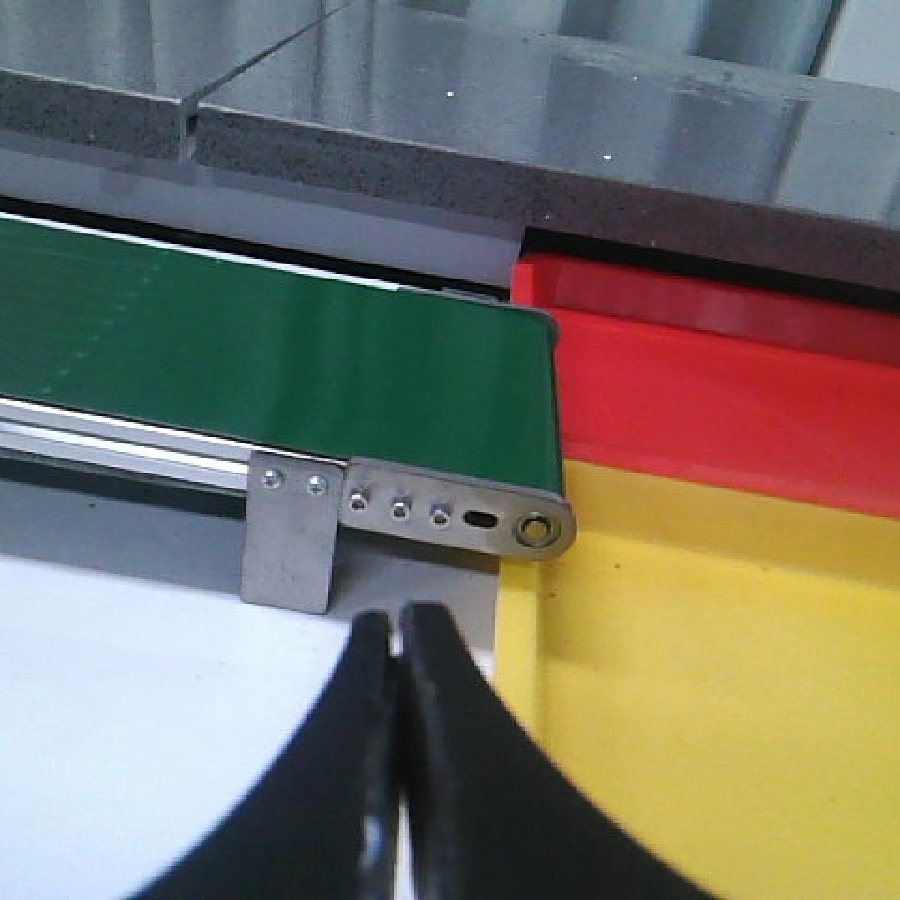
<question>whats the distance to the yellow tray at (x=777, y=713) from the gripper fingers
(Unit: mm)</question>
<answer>269</answer>
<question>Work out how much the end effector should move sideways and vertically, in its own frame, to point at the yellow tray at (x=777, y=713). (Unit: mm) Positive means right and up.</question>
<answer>135, -144</answer>
